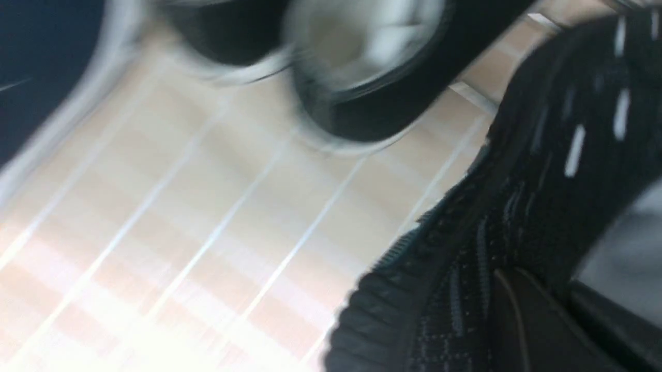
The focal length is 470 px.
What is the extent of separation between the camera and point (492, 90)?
0.34 meters

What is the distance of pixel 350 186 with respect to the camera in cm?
32.4

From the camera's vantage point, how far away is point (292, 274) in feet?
1.04

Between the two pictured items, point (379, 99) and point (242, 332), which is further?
point (242, 332)

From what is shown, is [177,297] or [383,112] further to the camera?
[177,297]

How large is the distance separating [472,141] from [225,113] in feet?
0.57

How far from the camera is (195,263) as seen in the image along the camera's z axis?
31.6 cm

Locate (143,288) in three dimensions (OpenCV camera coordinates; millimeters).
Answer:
(-131, 62, 314)

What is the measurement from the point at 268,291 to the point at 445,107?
17.7cm

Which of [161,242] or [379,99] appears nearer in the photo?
[379,99]

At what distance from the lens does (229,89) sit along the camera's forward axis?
33.1 centimetres

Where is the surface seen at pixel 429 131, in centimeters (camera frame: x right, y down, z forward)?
(6.2, -4.4, 32.9)

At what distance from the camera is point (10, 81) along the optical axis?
271mm

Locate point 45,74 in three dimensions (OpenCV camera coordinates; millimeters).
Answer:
(-176, -72, 281)

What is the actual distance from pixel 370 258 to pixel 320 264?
0.03 metres

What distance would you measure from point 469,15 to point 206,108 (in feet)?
0.63

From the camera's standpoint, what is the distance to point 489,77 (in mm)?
335

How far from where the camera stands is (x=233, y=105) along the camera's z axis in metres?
0.33

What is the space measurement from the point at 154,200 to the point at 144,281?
5.5cm

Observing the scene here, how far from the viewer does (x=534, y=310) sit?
0.299 feet

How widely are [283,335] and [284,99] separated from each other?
0.16m
